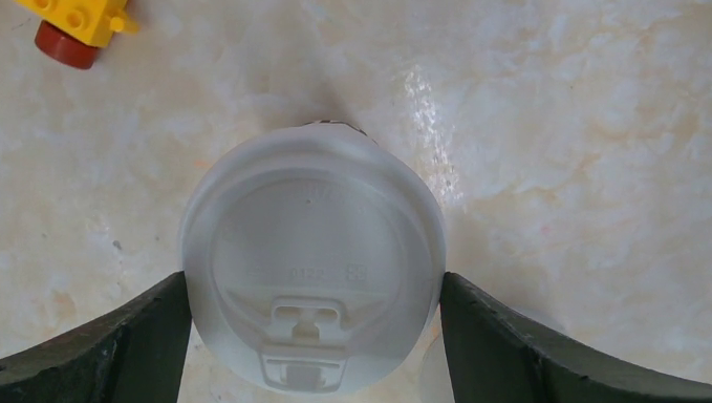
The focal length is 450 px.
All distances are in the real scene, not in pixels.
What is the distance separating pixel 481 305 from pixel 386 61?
0.17 meters

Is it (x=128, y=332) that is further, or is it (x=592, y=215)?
(x=592, y=215)

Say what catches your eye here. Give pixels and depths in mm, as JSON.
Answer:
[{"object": "takeout coffee", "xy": [310, 253], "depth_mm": 135}]

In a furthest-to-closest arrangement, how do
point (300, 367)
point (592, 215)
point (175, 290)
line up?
point (592, 215)
point (300, 367)
point (175, 290)

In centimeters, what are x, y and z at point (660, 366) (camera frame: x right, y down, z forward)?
(20.3, 11.1, 30.8)

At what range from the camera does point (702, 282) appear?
0.29 metres

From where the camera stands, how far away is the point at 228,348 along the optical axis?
13.9cm

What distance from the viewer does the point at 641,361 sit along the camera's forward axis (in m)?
0.31

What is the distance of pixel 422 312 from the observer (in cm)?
14.3

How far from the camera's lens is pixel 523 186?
270mm

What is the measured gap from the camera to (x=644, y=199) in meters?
0.28

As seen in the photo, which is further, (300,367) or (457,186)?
(457,186)

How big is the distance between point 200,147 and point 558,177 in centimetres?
20.7

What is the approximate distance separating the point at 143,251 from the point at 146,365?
7.44 inches

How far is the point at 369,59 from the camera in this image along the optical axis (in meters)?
0.25

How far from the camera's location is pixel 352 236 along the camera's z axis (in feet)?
0.44

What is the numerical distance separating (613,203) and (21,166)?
0.35 m

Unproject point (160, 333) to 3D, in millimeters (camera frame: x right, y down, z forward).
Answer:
(-48, 32, 107)
